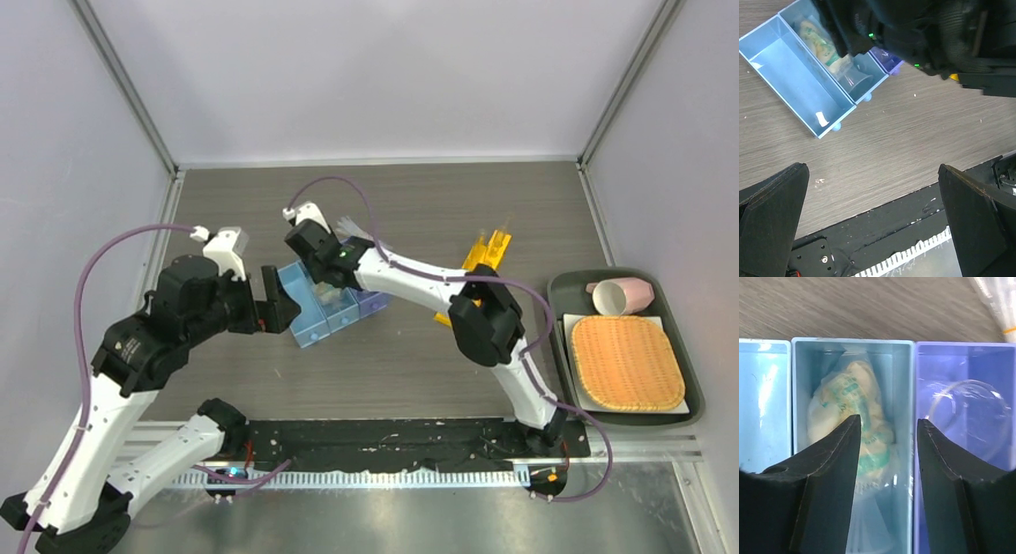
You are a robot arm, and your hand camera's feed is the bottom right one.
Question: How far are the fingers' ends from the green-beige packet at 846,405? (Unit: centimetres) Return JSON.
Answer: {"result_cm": 5.5}

